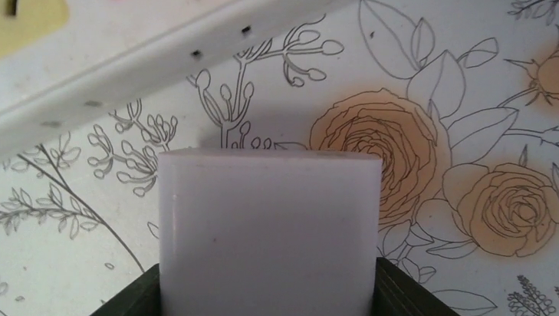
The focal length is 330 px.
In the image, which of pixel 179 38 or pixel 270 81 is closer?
pixel 179 38

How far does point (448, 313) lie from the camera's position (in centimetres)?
6.4

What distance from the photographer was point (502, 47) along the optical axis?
3.59 inches

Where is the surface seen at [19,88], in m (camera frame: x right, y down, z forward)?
(-0.055, -0.015, 0.067)

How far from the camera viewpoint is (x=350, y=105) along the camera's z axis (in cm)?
9.4

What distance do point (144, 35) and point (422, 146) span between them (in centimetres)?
7.6

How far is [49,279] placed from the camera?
0.335 feet

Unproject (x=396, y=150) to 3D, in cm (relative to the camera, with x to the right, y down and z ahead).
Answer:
(3.3, -0.2, 9.4)

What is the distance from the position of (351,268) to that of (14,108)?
8.1cm

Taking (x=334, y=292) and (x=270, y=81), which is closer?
(x=334, y=292)

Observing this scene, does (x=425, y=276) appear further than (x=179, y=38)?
Yes

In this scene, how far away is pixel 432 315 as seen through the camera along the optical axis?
6.3 cm

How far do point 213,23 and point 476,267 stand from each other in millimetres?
96

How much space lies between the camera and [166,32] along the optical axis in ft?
0.212

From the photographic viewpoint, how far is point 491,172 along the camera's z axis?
0.308ft

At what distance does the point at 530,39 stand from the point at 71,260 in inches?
5.85

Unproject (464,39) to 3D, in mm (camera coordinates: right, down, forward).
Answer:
(50, -32, 91)

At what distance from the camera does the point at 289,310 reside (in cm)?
7.3

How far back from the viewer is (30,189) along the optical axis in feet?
0.328

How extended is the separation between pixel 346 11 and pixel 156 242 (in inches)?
3.45

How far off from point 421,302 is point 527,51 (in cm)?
7.3
